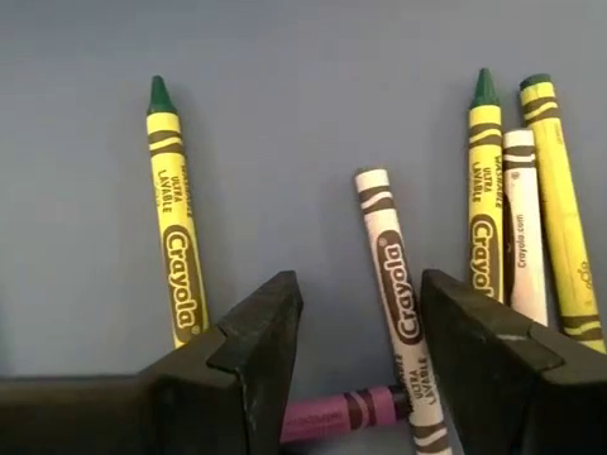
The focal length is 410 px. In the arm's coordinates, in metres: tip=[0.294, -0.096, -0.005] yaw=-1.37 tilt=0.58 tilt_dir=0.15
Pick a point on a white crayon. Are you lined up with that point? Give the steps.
White crayon: pixel (415, 370)
Where the gripper would land: (358, 297)
Gap right in the image ~ 0.014 m
Gap up in the image ~ -0.018 m
Image right, in the arm's axes = (cos(yaw), sin(yaw)) = (cos(-1.37), sin(-1.37)) = (0.199, -0.980)
Image up, in the arm's axes = (-sin(yaw), cos(yaw)) = (0.980, 0.199)
Move = gap right * image right + gap up * image up = 0.014 * (0.199, -0.980) + (-0.018) * (0.980, 0.199) = (-0.015, -0.017) m
Target = tip + move = (0.294, -0.096) + (-0.015, -0.017) = (0.279, -0.113) m
Distance to move = sqrt((-0.015)**2 + (-0.017)**2) = 0.023 m
Lined up (within 0.02 m)? 0.023 >= 0.02, so no
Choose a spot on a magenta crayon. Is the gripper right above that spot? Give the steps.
Magenta crayon: pixel (325, 417)
Where the gripper would land: (358, 297)
Gap right in the image ~ -0.009 m
Gap up in the image ~ -0.029 m
Image right, in the arm's axes = (cos(yaw), sin(yaw)) = (cos(-1.37), sin(-1.37)) = (0.199, -0.980)
Image up, in the arm's axes = (-sin(yaw), cos(yaw)) = (0.980, 0.199)
Move = gap right * image right + gap up * image up = -0.009 * (0.199, -0.980) + (-0.029) * (0.980, 0.199) = (-0.030, 0.003) m
Target = tip + move = (0.294, -0.096) + (-0.030, 0.003) = (0.264, -0.093) m
Distance to move = sqrt((-0.030)**2 + 0.003**2) = 0.030 m
Lined up (within 0.02 m)? 0.030 >= 0.02, so no
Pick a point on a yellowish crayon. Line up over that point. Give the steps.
Yellowish crayon: pixel (539, 101)
Where the gripper would land: (358, 297)
Gap right in the image ~ 0.052 m
Gap up in the image ~ 0.054 m
Image right, in the arm's axes = (cos(yaw), sin(yaw)) = (cos(-1.37), sin(-1.37)) = (0.199, -0.980)
Image up, in the arm's axes = (-sin(yaw), cos(yaw)) = (0.980, 0.199)
Move = gap right * image right + gap up * image up = 0.052 * (0.199, -0.980) + 0.054 * (0.980, 0.199) = (0.063, -0.040) m
Target = tip + move = (0.294, -0.096) + (0.063, -0.040) = (0.357, -0.136) m
Distance to move = sqrt(0.063**2 + (-0.040)**2) = 0.075 m
Lined up before moving (within 0.02 m)? 0.075 >= 0.02, so no
